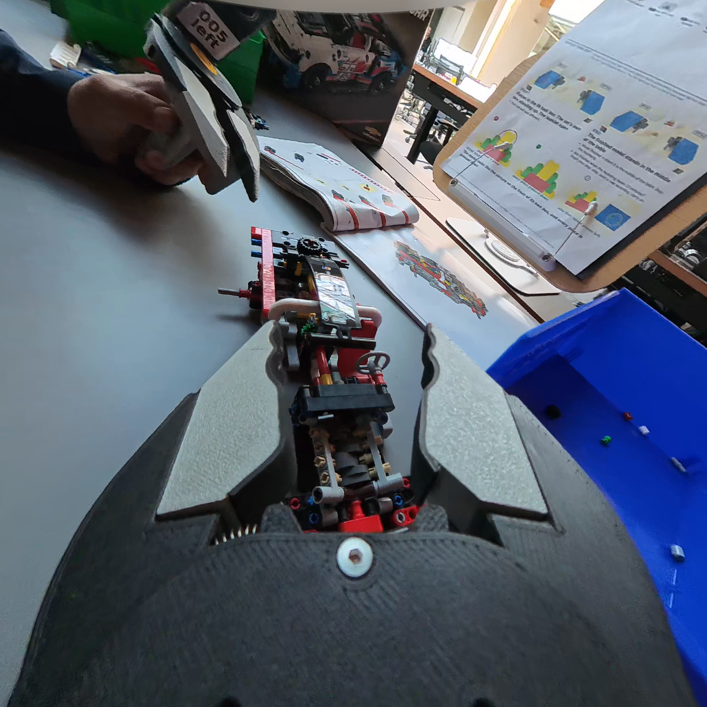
distance the point at <99, 475> to the red-and-black brick car chassis at <306, 291> (cm) = 16
the point at <552, 412> distance to camera (cm) = 31
farther one between the point at <595, 402> and the red-and-black brick car chassis at <306, 291> = point at <595, 402>
depth gap the point at <125, 345> vs the point at <26, 660> (cm) = 9
depth at the point at <99, 475> (cm) = 14
